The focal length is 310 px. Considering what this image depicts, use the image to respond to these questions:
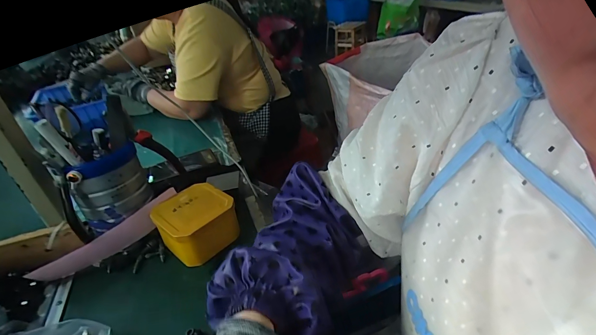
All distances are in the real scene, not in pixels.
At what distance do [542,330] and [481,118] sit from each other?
0.129 meters

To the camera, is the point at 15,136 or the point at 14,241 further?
the point at 14,241

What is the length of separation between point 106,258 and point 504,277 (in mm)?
497

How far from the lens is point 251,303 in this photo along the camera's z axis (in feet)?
0.779

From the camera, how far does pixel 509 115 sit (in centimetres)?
19.6

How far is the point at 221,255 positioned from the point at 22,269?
11.34 inches

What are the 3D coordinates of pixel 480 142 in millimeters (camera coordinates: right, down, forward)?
(122, -17, 207)

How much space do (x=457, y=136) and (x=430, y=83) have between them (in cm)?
4.4

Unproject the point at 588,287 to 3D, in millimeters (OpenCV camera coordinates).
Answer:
(141, 58, 150)

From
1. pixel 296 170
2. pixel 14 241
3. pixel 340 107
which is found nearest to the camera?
pixel 296 170

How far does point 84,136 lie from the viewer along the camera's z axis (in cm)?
45.8

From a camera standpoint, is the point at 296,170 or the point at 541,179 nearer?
the point at 541,179

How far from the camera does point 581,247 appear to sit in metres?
0.153

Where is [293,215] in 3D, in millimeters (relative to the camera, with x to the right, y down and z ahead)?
(-5, 47, 303)

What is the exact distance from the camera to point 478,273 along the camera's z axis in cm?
19.4

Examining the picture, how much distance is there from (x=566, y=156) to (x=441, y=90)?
8.7 cm

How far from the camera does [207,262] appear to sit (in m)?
0.440

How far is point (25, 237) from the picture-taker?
432mm

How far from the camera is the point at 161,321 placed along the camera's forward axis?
0.376 meters

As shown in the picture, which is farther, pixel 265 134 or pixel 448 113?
pixel 265 134

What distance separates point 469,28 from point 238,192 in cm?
42.4

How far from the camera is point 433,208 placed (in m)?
0.239

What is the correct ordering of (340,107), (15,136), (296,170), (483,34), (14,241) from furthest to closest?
(340,107), (14,241), (15,136), (296,170), (483,34)
